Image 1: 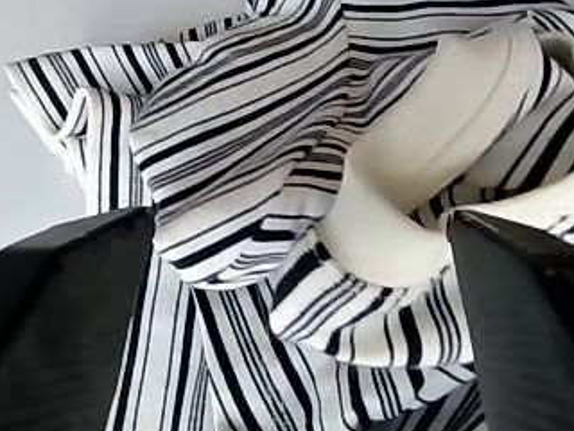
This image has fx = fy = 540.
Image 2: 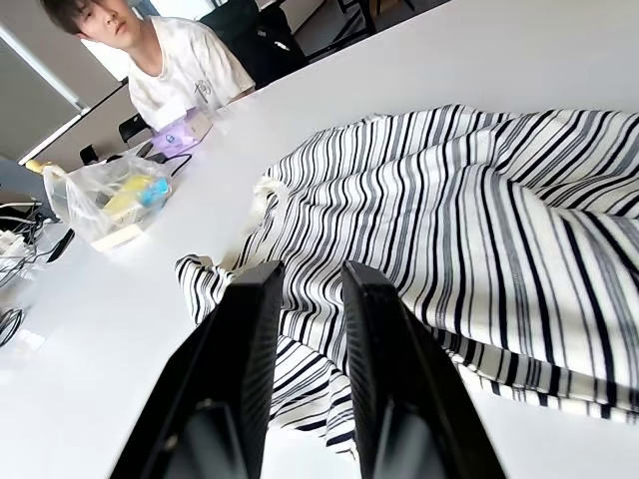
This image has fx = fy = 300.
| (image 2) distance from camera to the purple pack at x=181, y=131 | 740 millimetres |
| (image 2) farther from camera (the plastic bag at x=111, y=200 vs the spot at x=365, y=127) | the plastic bag at x=111, y=200 |
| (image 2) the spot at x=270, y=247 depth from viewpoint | 313 millimetres |
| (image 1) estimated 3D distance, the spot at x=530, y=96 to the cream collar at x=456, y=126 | 21 millimetres |
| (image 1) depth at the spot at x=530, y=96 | 135 millimetres |
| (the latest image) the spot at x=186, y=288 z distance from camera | 271 millimetres |
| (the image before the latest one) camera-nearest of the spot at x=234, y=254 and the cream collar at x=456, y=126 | the cream collar at x=456, y=126 |
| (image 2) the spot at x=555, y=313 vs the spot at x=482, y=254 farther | the spot at x=482, y=254 |
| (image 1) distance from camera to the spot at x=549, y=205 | 123 millimetres |
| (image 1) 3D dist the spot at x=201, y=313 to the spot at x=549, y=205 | 110 millimetres |
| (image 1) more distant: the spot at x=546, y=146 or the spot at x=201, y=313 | the spot at x=201, y=313 |
